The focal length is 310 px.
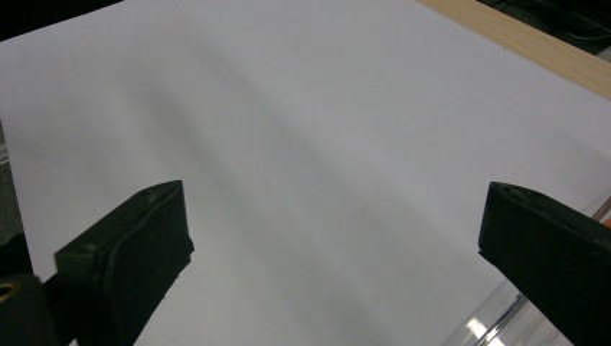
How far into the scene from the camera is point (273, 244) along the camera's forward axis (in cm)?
23.9

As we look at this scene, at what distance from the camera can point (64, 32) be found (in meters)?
0.410

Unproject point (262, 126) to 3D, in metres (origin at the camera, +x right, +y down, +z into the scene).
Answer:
(-0.041, -0.045, 0.306)

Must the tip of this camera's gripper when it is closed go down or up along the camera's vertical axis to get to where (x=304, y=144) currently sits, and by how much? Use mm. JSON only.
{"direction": "up", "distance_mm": 32}

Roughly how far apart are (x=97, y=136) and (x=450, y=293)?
0.341 metres

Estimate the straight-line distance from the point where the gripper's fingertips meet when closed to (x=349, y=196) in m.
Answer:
0.149

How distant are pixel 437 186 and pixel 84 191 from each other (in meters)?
0.304

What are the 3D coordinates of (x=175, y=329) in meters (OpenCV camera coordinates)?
(-0.087, 0.105, 0.209)

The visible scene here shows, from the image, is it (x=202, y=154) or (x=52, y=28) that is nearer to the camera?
(x=202, y=154)

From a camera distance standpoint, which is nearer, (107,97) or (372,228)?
(372,228)

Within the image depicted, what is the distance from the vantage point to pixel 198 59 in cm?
36.8

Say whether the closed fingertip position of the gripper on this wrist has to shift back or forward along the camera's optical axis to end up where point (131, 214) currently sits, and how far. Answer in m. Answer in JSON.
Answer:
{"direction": "back", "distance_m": 0.049}

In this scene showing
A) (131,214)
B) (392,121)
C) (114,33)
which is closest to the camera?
(131,214)

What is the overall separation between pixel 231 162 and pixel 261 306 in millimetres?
128

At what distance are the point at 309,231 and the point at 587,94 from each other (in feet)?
1.016

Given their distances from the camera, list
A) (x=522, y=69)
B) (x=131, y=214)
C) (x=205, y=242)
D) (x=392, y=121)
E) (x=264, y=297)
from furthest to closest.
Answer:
(x=522, y=69) > (x=392, y=121) > (x=205, y=242) > (x=264, y=297) > (x=131, y=214)

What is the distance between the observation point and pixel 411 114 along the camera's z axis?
1.000 feet

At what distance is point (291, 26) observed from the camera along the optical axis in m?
0.396

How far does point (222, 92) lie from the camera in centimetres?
33.4

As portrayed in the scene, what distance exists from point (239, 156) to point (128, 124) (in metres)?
0.126

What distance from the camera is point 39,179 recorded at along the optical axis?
0.282 meters

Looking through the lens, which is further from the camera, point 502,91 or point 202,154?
point 502,91

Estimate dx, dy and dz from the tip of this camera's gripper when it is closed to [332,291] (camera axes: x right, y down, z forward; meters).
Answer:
(0.010, 0.077, 0.105)

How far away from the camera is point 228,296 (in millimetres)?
219

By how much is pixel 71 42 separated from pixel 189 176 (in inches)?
11.27

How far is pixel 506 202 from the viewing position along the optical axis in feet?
0.265

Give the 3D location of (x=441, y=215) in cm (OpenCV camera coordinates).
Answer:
(10.7, 3.4, 24.5)
